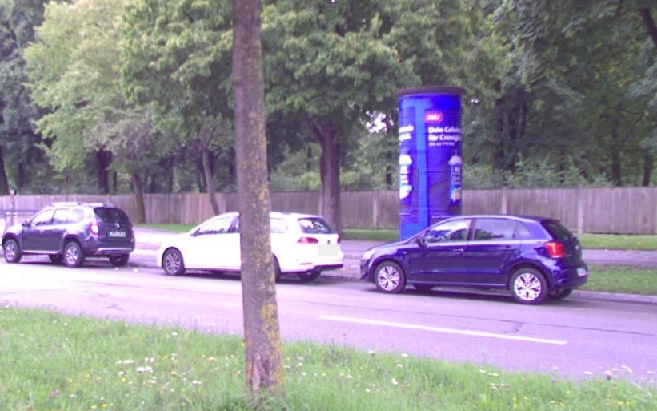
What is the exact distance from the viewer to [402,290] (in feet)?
48.2

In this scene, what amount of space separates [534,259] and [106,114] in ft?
92.7

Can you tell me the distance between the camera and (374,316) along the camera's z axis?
1119cm

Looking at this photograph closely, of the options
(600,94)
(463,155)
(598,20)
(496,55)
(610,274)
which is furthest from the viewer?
(600,94)

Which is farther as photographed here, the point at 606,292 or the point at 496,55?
the point at 496,55

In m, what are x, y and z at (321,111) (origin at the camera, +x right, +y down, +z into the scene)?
(-0.25, -2.55, 22.41)

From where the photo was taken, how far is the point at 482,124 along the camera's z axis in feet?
126

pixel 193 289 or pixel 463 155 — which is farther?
pixel 463 155

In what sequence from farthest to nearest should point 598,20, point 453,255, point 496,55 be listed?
point 496,55, point 453,255, point 598,20

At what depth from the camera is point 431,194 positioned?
58.8 feet

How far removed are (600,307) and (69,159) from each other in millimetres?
31875

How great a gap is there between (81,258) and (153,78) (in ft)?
21.2

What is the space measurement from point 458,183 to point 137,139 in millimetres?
23105

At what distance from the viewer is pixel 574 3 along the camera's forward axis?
15071 millimetres

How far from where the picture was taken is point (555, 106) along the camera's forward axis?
127 ft

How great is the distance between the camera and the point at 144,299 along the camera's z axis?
1281cm

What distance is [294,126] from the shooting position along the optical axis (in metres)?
30.6

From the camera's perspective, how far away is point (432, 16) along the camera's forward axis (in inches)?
888

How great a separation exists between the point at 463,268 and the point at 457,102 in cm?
529

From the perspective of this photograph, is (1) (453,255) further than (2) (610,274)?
No

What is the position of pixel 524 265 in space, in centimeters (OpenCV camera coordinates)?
(317, 95, 1380)

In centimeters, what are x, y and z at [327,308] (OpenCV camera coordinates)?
(-4, 149, 1203)

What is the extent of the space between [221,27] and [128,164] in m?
17.2
